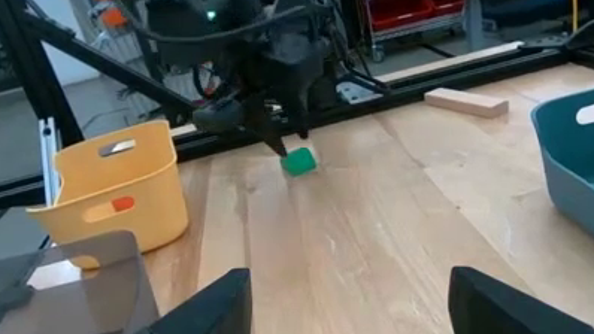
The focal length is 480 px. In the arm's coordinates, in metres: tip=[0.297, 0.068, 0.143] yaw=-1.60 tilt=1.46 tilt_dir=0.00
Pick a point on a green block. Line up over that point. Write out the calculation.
Green block: pixel (299, 158)
Spot straight below the gripper: below the picture
Gap right in the picture ≈ -0.050 m
Gap up in the picture ≈ 0.425 m
Picture right, in the arm's axes = (cos(yaw), sin(yaw)) = (cos(-1.60), sin(-1.60)) = (-0.029, -1.000)
Picture up, in the arm's axes = (-sin(yaw), cos(yaw)) = (1.000, -0.029)
Move = gap right * picture right + gap up * picture up = -0.050 * (-0.029, -1.000) + 0.425 * (1.000, -0.029) = (0.426, 0.038) m
Goal = tip + move = (0.297, 0.068) + (0.426, 0.038) = (0.723, 0.106) m
Distance to move = sqrt(0.426^2 + 0.038^2) = 0.428 m
Lined up before the move (within 0.02 m)? 0.428 >= 0.02, so no
